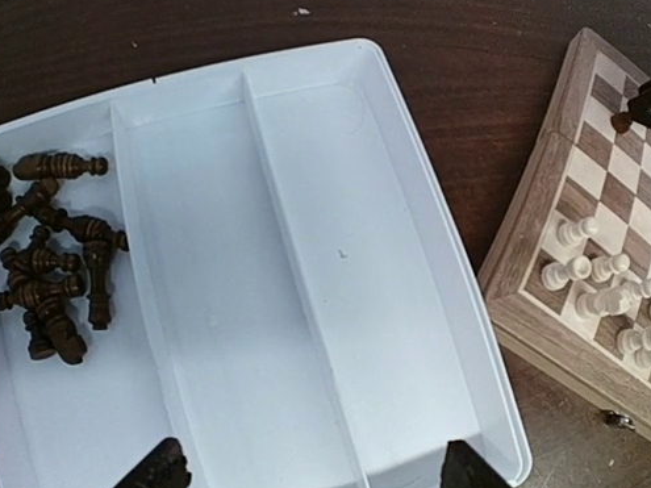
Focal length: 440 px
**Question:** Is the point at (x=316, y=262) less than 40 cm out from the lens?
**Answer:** Yes.

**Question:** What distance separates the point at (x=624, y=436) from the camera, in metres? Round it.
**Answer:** 0.25 m.

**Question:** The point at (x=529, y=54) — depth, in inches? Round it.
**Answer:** 13 in.

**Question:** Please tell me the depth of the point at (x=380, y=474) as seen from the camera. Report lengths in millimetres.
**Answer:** 222 mm.

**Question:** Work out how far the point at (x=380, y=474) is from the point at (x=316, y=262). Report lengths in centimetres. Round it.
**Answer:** 13 cm.

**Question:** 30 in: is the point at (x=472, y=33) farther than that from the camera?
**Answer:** No.

